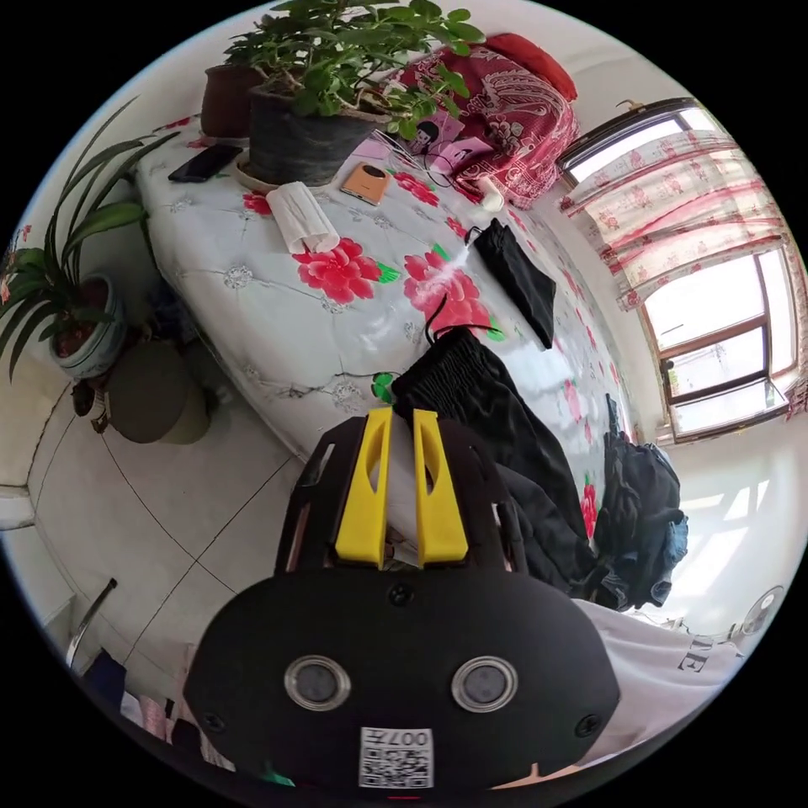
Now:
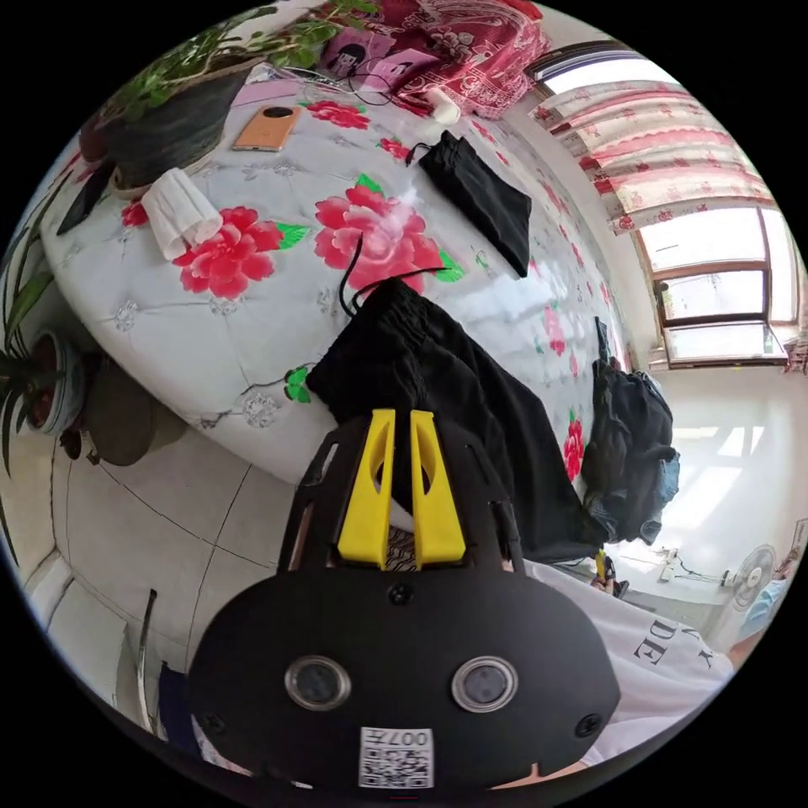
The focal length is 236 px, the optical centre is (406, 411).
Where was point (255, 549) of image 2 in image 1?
[235, 576]
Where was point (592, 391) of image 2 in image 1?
[603, 462]
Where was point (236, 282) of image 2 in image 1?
[344, 292]
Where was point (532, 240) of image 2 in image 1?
[555, 319]
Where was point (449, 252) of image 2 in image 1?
[496, 318]
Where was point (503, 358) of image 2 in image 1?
[533, 412]
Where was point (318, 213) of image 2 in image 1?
[406, 264]
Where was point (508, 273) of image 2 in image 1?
[537, 345]
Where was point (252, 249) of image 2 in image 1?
[357, 274]
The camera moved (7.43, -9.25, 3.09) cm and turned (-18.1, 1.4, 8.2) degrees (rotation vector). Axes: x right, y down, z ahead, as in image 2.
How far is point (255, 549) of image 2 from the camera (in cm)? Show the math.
In image 1: (235, 576)
Lens distortion: too large to triangulate
Depth by eye ≈ 92.1 cm
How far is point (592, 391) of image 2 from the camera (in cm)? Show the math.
In image 1: (603, 462)
Lens distortion: too large to triangulate
Depth by eye ≈ 85.5 cm
